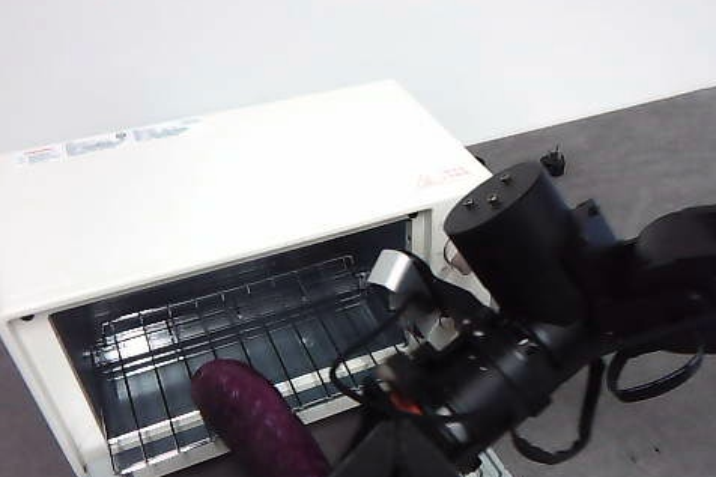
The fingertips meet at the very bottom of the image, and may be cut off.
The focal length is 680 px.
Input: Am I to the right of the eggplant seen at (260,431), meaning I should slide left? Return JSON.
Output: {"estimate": true}
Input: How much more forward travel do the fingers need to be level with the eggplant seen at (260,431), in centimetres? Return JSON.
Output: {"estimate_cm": 30.0}
